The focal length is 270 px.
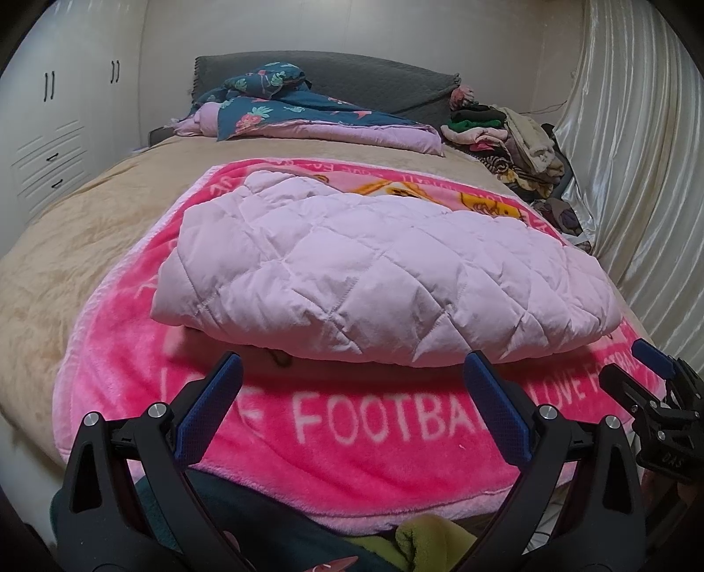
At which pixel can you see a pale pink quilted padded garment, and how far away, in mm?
(374, 272), 219 mm

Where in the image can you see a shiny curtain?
(638, 153)

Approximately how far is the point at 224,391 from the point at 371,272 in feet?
0.503

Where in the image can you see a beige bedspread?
(79, 246)

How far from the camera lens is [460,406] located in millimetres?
240

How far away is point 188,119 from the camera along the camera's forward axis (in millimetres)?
1306

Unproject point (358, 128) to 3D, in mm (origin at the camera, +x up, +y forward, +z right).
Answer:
(783, 1248, 36)

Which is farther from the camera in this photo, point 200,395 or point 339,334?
point 339,334

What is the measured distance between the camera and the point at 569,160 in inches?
55.58

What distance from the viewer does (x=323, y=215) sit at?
0.280m

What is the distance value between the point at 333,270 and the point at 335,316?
0.124 ft

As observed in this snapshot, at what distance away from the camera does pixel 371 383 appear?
252 millimetres

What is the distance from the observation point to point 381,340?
211mm

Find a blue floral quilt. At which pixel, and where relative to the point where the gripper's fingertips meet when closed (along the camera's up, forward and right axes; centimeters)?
[282,109], offset (92.2, 105.1, -36.3)

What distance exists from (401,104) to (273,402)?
219.6 cm

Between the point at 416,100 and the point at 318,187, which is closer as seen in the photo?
the point at 318,187

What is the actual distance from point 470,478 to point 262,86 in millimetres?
1745

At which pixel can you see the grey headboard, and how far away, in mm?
(374, 78), 1681 mm

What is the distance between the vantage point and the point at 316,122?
119.3 centimetres

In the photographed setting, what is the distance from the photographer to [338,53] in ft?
5.314

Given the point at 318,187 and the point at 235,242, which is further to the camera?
the point at 318,187

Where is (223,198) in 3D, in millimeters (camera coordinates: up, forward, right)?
(95, 282, -150)
